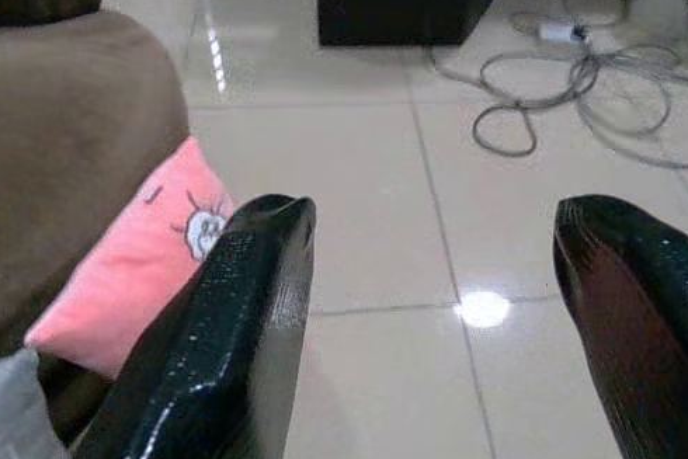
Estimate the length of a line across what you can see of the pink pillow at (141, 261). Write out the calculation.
Real size ≈ 24.4 cm
Opposite edges: (67, 359), (211, 170)
Size in pixels = √((211 − 67)² + (359 − 170)²) = 238 px
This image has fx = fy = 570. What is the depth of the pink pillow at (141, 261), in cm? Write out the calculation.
Depth = focal length × real size ÷ size in pixels = 570 × 24.4 ÷ 238 = 58.4 cm
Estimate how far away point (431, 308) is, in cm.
92.9
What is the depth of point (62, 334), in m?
0.53
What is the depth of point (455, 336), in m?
0.90
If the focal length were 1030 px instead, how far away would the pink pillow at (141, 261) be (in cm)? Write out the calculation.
Depth = focal length × real size ÷ size in pixels = 1030 × 24.4 ÷ 238 = 105.6 cm
